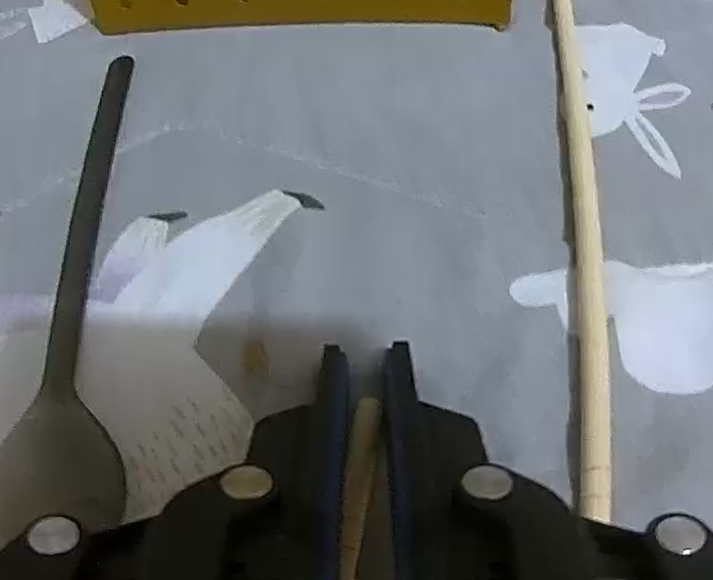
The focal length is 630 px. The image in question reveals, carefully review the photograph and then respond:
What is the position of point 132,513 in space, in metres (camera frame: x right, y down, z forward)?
(-0.046, 0.047, 0.119)

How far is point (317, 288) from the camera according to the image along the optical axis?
144mm

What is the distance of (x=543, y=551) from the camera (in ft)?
0.22

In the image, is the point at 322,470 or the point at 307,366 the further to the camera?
the point at 307,366

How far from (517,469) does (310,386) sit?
0.05 metres

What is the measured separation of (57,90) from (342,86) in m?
0.10

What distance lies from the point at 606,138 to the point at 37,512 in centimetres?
16.9

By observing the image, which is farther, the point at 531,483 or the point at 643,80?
the point at 643,80

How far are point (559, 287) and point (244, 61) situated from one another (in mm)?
120

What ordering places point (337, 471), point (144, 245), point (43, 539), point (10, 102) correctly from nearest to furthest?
point (43, 539) → point (337, 471) → point (144, 245) → point (10, 102)

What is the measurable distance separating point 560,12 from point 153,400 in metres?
0.17

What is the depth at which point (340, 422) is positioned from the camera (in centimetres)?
10.0

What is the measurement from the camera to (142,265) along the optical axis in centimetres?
15.1

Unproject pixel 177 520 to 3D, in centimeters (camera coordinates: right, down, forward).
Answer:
(-2.2, 2.9, 7.3)

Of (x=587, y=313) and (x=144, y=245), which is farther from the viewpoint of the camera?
(x=144, y=245)

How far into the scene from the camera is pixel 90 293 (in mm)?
148

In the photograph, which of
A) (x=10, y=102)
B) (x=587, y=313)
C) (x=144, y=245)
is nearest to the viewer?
(x=587, y=313)

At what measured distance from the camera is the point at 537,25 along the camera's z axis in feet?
0.61

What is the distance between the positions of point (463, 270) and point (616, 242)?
0.04 meters

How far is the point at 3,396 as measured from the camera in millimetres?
135

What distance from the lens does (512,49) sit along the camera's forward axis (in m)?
0.18

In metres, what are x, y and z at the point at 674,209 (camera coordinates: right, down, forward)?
(0.081, -0.018, 0.145)

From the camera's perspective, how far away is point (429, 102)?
6.75 inches
